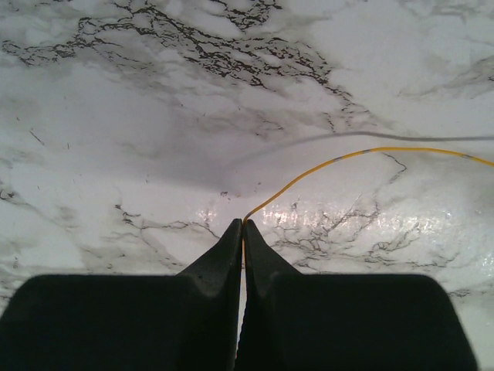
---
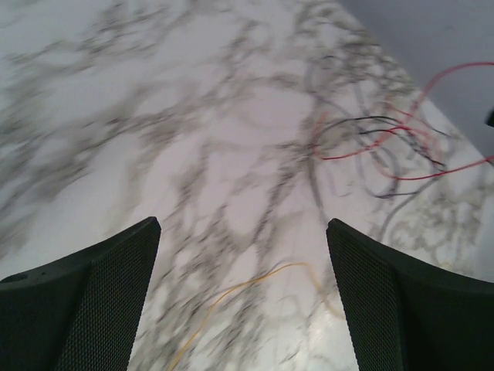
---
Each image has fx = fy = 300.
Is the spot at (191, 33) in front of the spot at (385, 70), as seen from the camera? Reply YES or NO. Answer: YES
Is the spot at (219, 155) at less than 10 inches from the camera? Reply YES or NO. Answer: NO
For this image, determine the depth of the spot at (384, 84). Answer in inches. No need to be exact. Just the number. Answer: 19
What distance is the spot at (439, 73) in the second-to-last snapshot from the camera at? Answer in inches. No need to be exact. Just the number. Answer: 5
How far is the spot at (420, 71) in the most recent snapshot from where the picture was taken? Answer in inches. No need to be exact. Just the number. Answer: 23
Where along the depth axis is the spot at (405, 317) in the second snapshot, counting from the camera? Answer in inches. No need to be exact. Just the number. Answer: 3
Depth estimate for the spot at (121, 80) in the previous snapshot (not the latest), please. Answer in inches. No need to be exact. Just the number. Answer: 6
